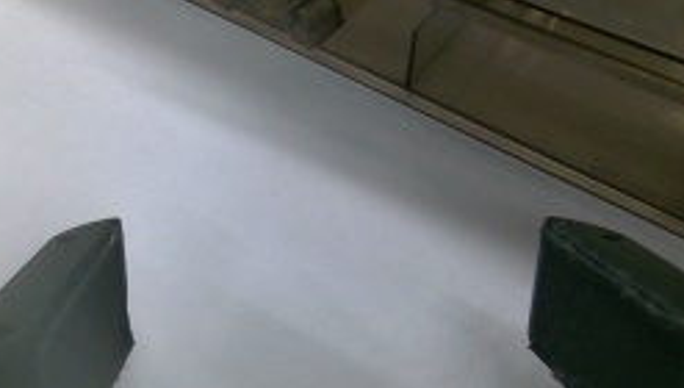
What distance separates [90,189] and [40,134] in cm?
2.4

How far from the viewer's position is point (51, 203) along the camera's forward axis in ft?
0.444

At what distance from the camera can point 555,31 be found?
11.6 centimetres

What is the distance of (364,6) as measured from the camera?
0.451ft

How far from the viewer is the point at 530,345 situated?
11.7 centimetres

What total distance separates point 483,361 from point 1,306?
0.085m

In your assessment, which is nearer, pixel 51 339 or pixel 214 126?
pixel 51 339

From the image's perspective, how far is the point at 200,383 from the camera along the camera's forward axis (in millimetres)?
113

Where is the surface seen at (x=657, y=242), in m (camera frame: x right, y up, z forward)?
(0.064, -0.010, 0.130)

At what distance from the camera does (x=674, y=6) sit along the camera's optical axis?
10.1cm

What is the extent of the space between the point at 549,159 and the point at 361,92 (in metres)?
0.047

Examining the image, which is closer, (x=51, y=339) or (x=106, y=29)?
(x=51, y=339)

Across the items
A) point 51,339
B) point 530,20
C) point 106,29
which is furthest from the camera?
point 106,29

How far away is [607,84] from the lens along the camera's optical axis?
0.118 m

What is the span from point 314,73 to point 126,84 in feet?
0.164

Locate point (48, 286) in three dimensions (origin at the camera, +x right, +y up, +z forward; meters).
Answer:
(-0.037, -0.012, 0.071)

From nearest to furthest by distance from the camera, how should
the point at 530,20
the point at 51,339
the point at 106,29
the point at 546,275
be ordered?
the point at 51,339 < the point at 546,275 < the point at 530,20 < the point at 106,29

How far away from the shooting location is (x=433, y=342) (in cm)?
11.8

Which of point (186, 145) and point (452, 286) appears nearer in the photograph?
point (452, 286)

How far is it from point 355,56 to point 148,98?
5.4cm

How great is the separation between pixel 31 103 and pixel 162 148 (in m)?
0.041

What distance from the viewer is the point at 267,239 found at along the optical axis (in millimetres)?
130

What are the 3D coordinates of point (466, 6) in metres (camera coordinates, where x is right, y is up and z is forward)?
(0.024, 0.037, 0.123)
